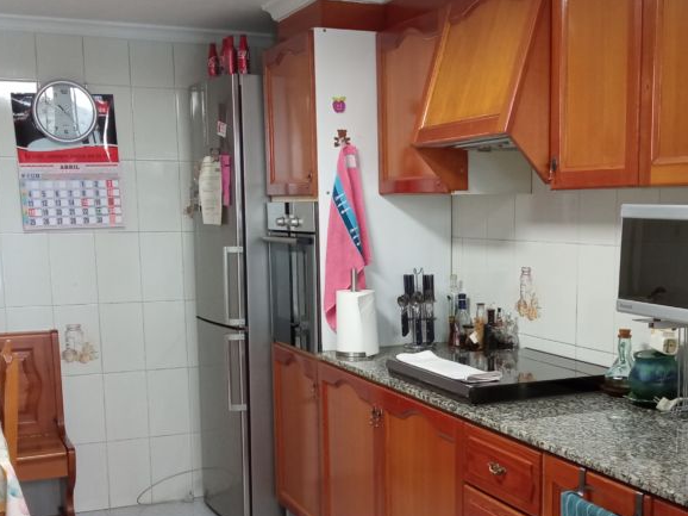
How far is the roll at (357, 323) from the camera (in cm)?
351.5
